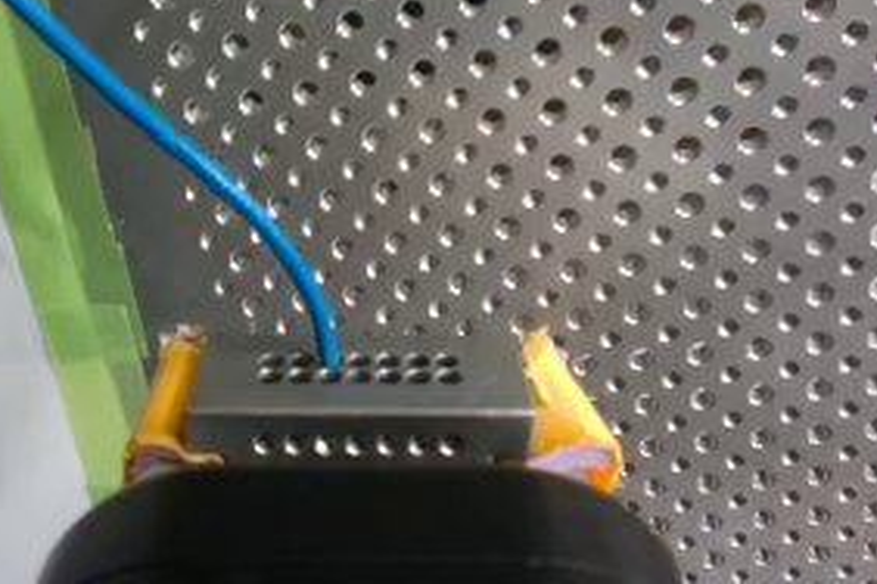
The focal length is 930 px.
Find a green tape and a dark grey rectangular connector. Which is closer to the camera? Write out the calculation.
Green tape: at (13, 73), depth ≈ 33.2 cm
Dark grey rectangular connector: at (424, 402), depth ≈ 11.0 cm
Compare the depths: 11.0 < 33.2
Closer to the camera: dark grey rectangular connector
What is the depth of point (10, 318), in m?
0.385
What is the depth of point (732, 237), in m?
0.320
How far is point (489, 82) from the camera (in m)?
0.308
